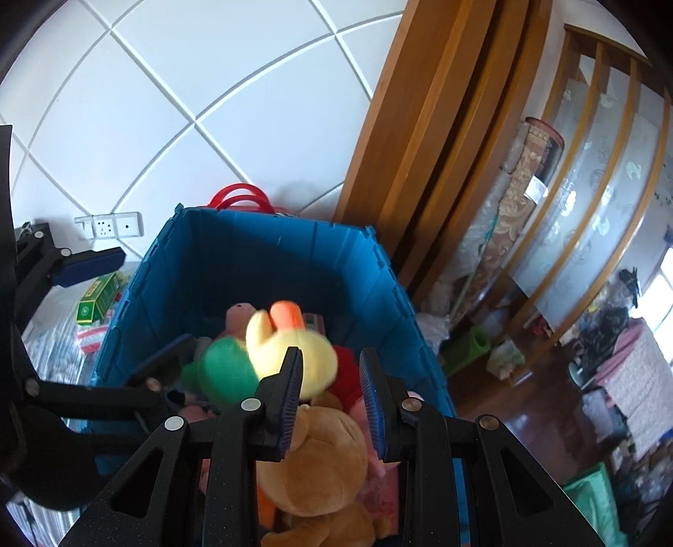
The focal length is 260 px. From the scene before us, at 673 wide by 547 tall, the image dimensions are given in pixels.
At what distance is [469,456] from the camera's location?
2.45 inches

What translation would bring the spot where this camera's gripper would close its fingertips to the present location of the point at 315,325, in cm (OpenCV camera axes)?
(-4.0, 5.4, 48.4)

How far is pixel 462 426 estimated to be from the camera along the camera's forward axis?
0.227 ft

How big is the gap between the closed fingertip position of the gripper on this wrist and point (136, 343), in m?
0.26

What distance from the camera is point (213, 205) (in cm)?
54.5

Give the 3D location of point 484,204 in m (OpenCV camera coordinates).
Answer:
(0.560, -0.301, 0.798)

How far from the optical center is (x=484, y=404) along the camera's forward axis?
1.16 meters

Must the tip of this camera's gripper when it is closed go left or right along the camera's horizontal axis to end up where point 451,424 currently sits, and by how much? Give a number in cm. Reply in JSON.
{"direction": "right", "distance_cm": 3.9}

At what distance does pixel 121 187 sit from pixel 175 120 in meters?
0.23

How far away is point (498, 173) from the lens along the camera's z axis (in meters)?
0.73

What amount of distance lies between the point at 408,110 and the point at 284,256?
0.47 metres

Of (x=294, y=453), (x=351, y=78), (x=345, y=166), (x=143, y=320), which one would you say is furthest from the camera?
(x=345, y=166)

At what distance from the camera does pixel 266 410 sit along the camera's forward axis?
7.6cm

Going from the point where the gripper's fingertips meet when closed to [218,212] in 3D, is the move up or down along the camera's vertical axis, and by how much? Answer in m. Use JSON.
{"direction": "up", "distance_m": 0.178}

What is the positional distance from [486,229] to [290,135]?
2.540ft

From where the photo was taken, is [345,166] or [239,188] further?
[345,166]

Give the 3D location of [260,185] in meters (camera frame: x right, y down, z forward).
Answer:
(-0.195, -0.278, 0.653)

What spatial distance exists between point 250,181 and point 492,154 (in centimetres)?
73.6

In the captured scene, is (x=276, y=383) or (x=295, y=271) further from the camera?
(x=295, y=271)

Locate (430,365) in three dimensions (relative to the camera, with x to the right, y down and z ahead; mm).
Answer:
(122, 97, 296)

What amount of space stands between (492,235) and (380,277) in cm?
74.3

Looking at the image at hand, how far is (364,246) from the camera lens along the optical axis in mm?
509

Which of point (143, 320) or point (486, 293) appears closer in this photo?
point (143, 320)

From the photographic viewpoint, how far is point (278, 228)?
1.612ft

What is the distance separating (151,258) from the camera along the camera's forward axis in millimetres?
295

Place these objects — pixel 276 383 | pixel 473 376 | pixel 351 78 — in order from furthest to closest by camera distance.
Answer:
1. pixel 473 376
2. pixel 351 78
3. pixel 276 383

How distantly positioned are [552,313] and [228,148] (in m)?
1.41
